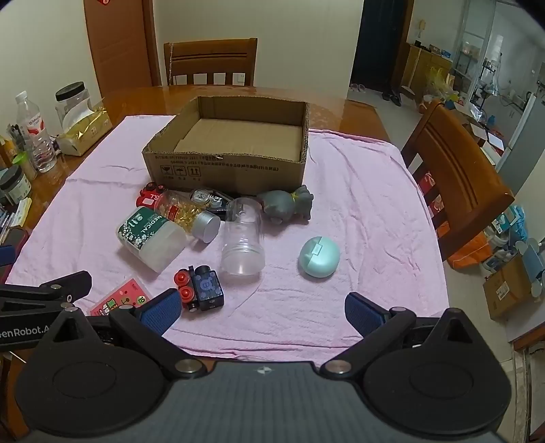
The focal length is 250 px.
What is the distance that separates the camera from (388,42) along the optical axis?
2590 mm

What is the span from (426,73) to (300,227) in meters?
3.883

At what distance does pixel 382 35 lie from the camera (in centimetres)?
253.1

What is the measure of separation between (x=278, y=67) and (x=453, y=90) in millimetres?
2756

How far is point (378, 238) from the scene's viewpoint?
356 mm

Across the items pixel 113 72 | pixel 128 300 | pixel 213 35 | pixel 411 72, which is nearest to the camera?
pixel 128 300

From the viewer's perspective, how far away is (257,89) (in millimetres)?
705

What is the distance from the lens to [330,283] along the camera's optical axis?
0.314 m

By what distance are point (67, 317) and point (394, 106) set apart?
3.556 metres

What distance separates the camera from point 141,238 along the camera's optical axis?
29.3 centimetres

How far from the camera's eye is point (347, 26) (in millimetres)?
1444

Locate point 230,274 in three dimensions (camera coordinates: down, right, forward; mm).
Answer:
(51, -44, 316)

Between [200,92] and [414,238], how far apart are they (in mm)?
706

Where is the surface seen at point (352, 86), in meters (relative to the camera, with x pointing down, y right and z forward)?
(-2.014, 1.188, 2.873)

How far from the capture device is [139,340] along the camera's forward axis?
0.065 meters

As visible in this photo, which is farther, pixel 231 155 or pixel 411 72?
pixel 411 72

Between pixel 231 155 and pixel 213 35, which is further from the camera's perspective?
pixel 213 35

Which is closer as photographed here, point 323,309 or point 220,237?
point 323,309

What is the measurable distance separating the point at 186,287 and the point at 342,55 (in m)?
2.225

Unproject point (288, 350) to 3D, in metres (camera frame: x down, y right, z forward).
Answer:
(0.130, 0.026, 0.260)

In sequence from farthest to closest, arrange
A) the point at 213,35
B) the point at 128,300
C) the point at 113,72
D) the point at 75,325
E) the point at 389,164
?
1. the point at 213,35
2. the point at 113,72
3. the point at 389,164
4. the point at 128,300
5. the point at 75,325

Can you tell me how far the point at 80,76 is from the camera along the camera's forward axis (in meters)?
1.030

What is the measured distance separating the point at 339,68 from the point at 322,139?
5.995ft
